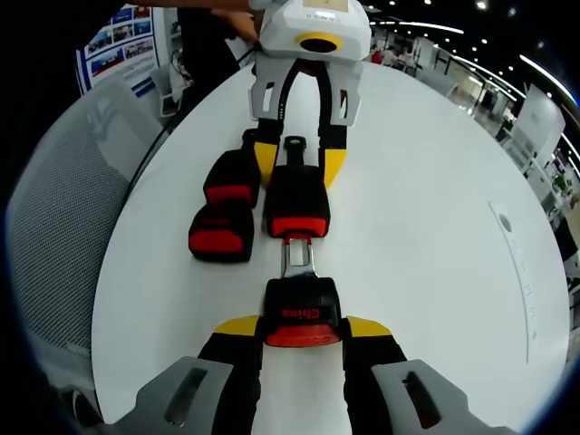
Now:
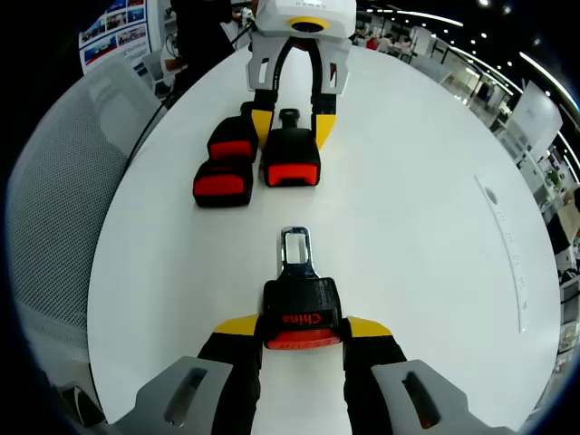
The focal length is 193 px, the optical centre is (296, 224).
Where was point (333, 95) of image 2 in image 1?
[344, 127]
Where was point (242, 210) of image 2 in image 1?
[243, 265]
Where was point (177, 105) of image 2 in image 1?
[177, 131]
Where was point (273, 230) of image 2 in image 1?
hidden
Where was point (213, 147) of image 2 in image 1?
[210, 191]
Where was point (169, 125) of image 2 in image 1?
[169, 153]
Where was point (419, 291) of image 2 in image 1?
[428, 345]
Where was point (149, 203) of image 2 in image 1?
[147, 246]
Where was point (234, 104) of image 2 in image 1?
[235, 133]
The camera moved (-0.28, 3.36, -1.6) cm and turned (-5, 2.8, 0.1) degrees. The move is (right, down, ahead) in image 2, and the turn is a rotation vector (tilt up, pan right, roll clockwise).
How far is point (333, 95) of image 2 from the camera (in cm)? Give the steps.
Same point in image 1: (344, 127)
Lens distortion: too large to triangulate
Depth by eye ≈ 16.7 cm
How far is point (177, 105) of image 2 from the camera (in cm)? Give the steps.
Same point in image 1: (177, 131)
Lens distortion: too large to triangulate
Depth by eye ≈ 27.8 cm
